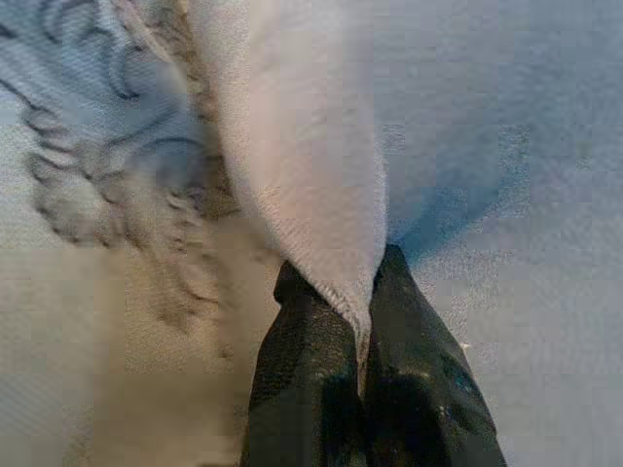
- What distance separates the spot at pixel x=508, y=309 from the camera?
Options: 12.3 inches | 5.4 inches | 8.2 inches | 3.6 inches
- 3.6 inches
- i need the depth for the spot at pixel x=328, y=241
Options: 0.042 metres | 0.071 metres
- 0.071 metres
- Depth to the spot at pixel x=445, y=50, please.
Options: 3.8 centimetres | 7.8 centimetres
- 7.8 centimetres
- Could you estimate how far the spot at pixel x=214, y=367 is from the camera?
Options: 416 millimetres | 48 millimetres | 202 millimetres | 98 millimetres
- 98 millimetres
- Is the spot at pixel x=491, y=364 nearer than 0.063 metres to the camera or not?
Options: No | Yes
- No
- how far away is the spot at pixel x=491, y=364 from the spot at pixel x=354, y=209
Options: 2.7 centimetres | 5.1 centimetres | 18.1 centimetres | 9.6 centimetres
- 5.1 centimetres
